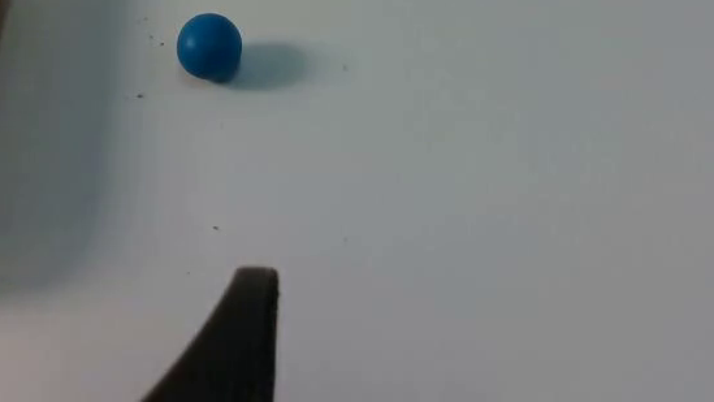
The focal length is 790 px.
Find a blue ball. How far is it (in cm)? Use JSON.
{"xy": [210, 44], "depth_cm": 47.8}
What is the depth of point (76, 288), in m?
0.421
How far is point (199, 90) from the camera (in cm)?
50.7
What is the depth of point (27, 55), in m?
0.544
